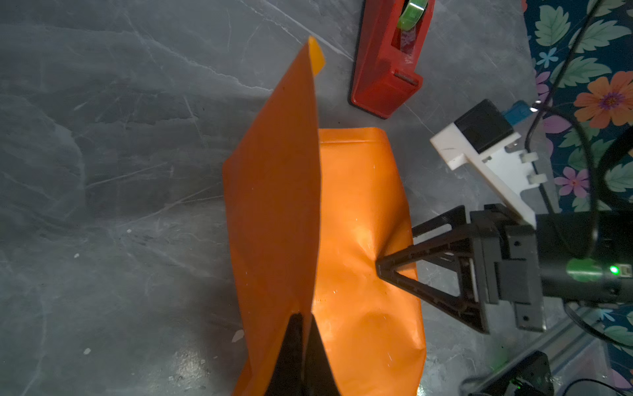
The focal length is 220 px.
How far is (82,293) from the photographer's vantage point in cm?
18.3

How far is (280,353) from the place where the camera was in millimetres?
71

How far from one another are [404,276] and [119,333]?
9.77 inches

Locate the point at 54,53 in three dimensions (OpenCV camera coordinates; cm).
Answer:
(-21.2, -11.8, 18.7)

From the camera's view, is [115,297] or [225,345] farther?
[225,345]

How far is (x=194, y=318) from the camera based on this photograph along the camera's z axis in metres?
0.21

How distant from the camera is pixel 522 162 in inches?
6.85

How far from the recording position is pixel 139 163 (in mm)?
203

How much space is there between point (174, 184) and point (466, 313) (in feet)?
0.85

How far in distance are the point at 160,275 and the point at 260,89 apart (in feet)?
0.66

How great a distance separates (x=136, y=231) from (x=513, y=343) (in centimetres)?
56.0

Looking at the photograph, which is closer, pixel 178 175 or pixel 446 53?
pixel 178 175

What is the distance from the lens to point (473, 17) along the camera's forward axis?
384 millimetres

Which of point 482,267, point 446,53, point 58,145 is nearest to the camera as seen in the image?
point 482,267

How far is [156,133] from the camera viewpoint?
0.685 feet

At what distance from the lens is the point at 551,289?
0.15m

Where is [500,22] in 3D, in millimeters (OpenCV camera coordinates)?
(368, -311, 411)
